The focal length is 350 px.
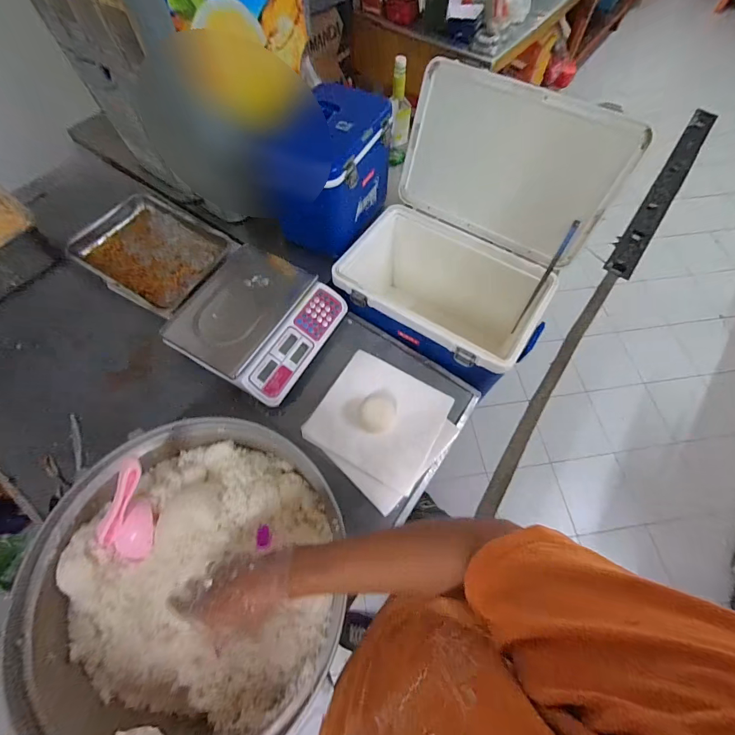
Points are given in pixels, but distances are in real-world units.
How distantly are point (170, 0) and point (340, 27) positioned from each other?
1324mm

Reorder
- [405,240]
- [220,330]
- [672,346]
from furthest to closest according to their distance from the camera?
[672,346], [405,240], [220,330]

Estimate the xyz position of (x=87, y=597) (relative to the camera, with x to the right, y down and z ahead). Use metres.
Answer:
(-0.438, 0.360, 0.543)

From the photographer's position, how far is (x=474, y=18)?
149.0cm

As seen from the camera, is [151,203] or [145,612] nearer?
[145,612]

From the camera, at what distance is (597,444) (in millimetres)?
1599

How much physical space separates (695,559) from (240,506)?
5.776ft

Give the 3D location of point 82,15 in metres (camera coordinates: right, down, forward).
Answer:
(-0.594, -0.734, 0.724)

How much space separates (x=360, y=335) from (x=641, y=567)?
1462mm

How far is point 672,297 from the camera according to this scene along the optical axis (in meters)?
1.966

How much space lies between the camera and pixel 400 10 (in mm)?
1506

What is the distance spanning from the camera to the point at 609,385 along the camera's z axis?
1699 mm

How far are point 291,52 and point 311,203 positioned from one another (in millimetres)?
344

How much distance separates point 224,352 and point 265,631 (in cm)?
56.2

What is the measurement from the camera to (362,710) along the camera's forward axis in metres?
0.345

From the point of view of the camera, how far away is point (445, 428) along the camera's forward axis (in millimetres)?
796

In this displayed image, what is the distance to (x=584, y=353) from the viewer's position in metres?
1.774

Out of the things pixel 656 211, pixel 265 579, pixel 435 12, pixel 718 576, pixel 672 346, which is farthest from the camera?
pixel 656 211

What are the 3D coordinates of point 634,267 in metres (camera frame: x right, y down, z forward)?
(1.601, -0.600, 2.086)

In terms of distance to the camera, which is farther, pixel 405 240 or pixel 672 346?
pixel 672 346

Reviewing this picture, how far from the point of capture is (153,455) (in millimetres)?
623

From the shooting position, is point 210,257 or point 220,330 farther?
point 210,257

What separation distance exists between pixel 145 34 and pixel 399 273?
813 millimetres
